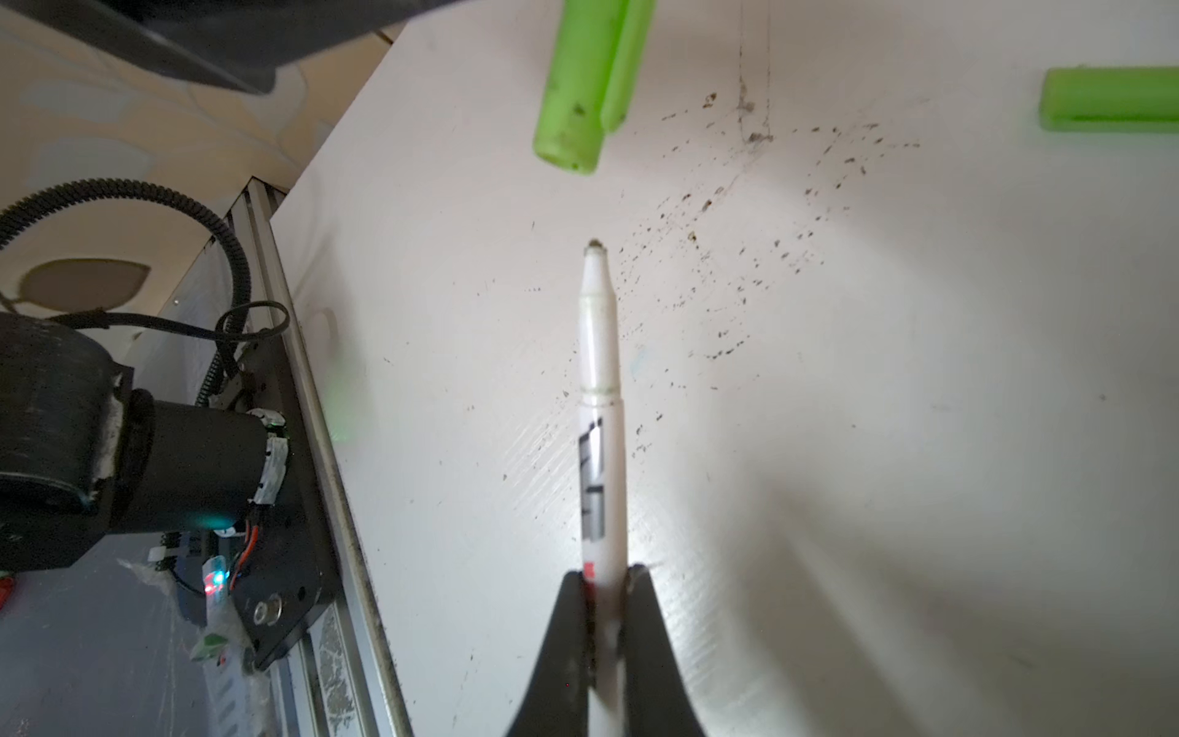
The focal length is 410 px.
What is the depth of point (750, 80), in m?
0.176
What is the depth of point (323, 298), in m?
0.298
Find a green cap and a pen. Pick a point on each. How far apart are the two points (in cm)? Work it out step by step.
Green cap: pixel (603, 26), depth: about 6.2 cm
Pen: pixel (599, 410), depth: about 8.5 cm
Gap across the image: about 5.7 cm
Depth gap = 8.5 - 6.2 = 2.3 cm
Distance = sqrt(gap across the image^2 + depth gap^2) = sqrt(5.7^2 + 2.3^2) = 6.1 cm
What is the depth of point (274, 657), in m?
0.210
